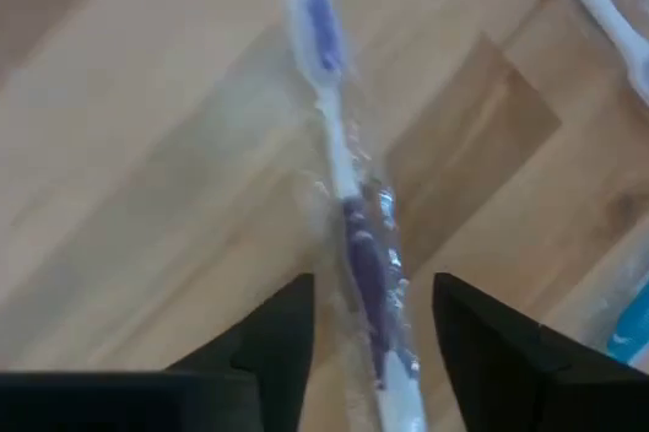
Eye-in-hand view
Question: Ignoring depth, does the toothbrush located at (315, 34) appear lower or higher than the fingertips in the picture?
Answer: higher

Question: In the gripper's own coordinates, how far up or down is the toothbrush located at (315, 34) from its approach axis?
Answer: 66 mm up

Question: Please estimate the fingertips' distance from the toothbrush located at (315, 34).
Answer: 78 mm

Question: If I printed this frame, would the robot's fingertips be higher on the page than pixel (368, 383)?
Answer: yes

